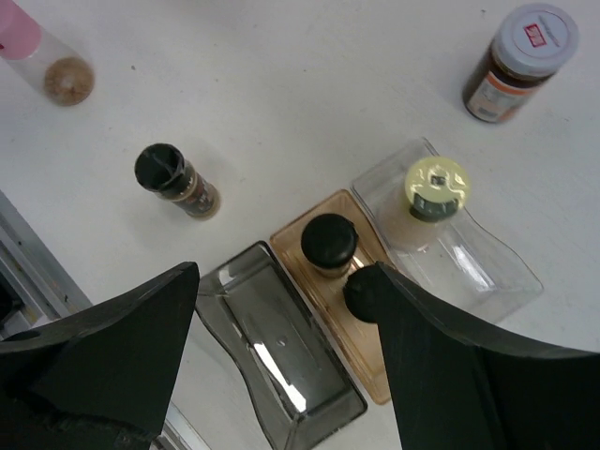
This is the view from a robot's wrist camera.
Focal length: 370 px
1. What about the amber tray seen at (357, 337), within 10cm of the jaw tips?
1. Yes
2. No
2
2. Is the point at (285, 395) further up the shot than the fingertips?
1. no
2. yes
1
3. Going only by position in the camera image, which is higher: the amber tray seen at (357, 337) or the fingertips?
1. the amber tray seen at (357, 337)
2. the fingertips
2
